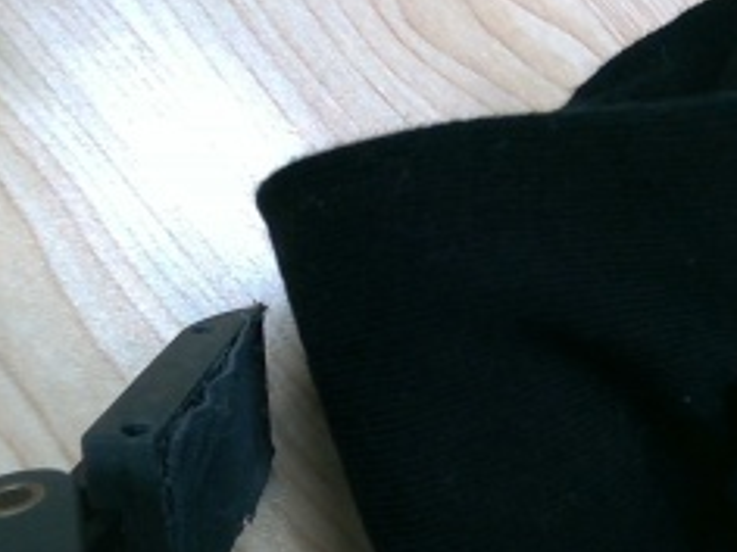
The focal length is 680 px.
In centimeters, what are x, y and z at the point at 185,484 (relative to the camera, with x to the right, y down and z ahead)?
(-1.7, 2.0, 6.6)

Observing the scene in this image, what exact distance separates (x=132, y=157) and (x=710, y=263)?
9.8 cm

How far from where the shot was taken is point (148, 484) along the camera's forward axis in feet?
0.201

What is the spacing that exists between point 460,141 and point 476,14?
0.309 feet

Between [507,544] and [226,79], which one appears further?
[226,79]

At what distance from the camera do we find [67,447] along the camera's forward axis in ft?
0.349

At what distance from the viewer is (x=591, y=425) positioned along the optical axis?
7.7 cm

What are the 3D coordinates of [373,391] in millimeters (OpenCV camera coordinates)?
(1, 13, 75)

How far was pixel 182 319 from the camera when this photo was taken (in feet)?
0.381

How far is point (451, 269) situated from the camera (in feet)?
0.229

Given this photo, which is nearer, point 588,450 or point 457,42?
point 588,450

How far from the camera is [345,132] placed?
13.3 cm

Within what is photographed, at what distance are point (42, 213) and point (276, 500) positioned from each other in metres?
0.063

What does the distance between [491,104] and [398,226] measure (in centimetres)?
8.0

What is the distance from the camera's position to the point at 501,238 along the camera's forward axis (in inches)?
2.72

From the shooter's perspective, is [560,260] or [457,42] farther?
[457,42]

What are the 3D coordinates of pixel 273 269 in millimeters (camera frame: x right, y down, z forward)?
(-16, -1, 121)

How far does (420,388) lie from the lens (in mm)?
74

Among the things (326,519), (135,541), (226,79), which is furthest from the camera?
(226,79)

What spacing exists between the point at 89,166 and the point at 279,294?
40 millimetres

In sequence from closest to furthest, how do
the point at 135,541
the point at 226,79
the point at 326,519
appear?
1. the point at 135,541
2. the point at 326,519
3. the point at 226,79

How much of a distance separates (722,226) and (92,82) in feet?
0.364

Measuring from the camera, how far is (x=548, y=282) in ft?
0.233
